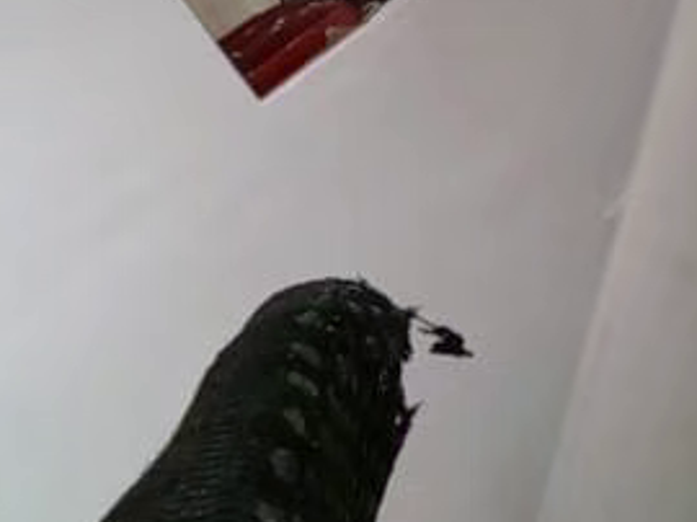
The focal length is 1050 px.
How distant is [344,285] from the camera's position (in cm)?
9.8

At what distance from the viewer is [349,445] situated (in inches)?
3.14

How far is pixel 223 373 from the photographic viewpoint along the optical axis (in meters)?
0.087

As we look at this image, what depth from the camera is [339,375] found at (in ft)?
0.276

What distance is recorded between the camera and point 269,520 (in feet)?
0.234
